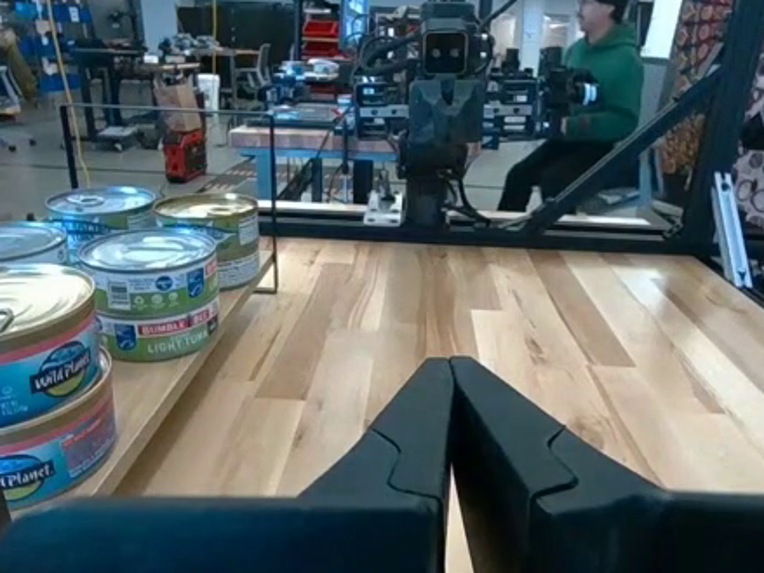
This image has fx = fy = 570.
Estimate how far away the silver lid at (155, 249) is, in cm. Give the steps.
Real size ≈ 8.4 cm
Edge pixels: (80, 249), (214, 249)
Apparent size = 214 - 80 = 134 px
Distance from the camera = focal length * real size / apparent size = 570 * 8.4 / 134 = 35.7 cm
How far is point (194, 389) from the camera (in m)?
0.416
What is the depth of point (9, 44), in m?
3.770
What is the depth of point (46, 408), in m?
0.241
